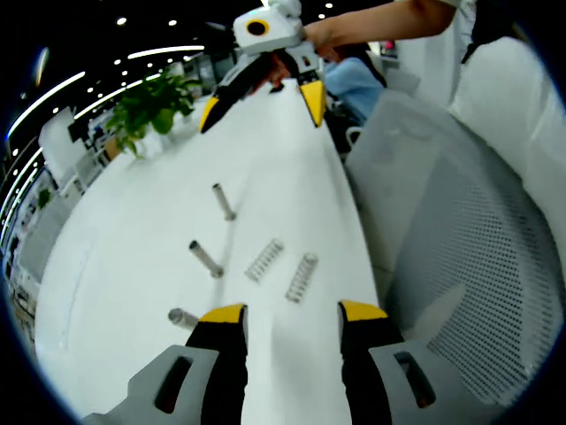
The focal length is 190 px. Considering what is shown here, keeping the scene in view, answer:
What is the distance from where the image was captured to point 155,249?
0.775 feet

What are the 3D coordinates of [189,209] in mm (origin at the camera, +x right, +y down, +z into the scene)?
(-169, -12, 288)

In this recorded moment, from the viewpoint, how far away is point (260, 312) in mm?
168

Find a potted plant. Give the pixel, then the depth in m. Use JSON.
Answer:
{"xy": [149, 106], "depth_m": 0.380}

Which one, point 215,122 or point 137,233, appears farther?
point 137,233

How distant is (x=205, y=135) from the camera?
20.73 inches

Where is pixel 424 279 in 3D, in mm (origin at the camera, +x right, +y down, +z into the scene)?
(138, 64, 147)

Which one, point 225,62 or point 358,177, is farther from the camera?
point 225,62

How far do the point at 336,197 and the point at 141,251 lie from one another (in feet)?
1.059

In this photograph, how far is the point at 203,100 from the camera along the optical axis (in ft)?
3.922

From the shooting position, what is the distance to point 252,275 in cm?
19.2

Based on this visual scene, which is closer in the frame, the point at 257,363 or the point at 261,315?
the point at 257,363

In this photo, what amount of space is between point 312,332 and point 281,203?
17.6 centimetres

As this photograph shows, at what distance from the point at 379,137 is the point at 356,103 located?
734 millimetres

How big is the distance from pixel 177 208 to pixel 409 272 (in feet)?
1.190

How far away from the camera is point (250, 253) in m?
0.217

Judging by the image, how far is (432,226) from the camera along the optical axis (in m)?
0.160

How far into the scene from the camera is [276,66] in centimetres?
19.9
